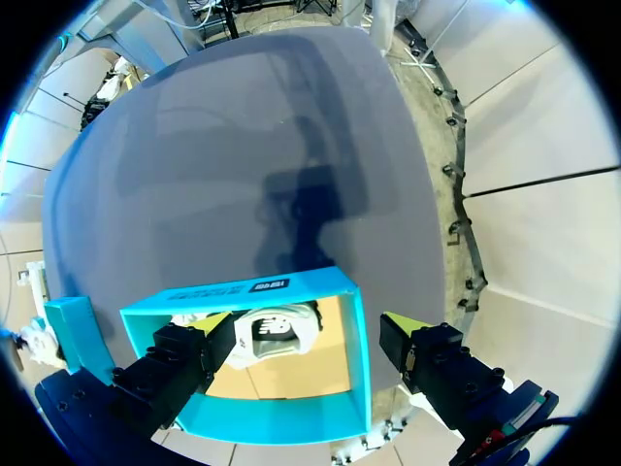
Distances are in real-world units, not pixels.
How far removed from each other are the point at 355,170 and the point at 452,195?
1.244m

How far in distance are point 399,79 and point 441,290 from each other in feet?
5.308

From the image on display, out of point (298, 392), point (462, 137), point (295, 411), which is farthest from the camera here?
point (462, 137)

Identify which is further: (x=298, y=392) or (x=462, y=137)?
(x=462, y=137)

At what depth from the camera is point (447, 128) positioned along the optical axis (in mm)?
1164

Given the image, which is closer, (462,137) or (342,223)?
(342,223)

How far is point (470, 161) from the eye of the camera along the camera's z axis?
99.8 centimetres

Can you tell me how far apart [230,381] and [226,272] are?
10.20 inches

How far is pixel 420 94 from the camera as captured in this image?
1149 millimetres

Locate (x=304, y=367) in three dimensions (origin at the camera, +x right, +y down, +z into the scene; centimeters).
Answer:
(-1.0, 26.4, 35.9)

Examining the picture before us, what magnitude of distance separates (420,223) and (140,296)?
644 mm

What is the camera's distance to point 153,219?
0.348 metres

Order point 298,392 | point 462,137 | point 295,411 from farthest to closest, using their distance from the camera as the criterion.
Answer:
point 462,137 → point 298,392 → point 295,411

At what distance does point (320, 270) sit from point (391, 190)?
200 millimetres

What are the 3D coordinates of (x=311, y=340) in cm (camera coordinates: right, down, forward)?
(0.4, 14.7, 26.9)

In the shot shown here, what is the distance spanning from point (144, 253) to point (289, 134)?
404 millimetres

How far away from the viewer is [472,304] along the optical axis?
1192mm

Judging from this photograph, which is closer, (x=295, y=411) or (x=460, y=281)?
(x=295, y=411)

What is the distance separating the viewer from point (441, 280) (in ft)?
1.212

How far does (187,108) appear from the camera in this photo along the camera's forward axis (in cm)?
34.4

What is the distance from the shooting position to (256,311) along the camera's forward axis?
0.275m

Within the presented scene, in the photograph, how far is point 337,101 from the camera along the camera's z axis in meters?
0.355

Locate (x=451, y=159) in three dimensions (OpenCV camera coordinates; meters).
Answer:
(1.052, -0.575, 1.167)
